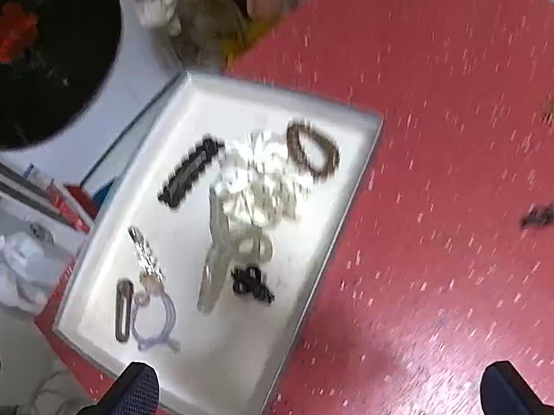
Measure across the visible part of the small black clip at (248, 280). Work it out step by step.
Physical size ≈ 3.2 cm
Endpoints: (231, 275), (268, 287)
Size in pixels = √((268 - 231)² + (287 - 275)²) = 39 px
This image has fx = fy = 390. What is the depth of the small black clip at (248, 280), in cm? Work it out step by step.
Depth = focal length × physical size / size in pixels = 390 × 3.2 / 39 = 32.0 cm
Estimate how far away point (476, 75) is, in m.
0.36
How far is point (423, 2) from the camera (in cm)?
39.6
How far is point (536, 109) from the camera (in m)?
0.34
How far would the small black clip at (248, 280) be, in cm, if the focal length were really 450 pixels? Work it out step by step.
Depth = focal length × physical size / size in pixels = 450 × 3.2 / 39 = 36.9 cm
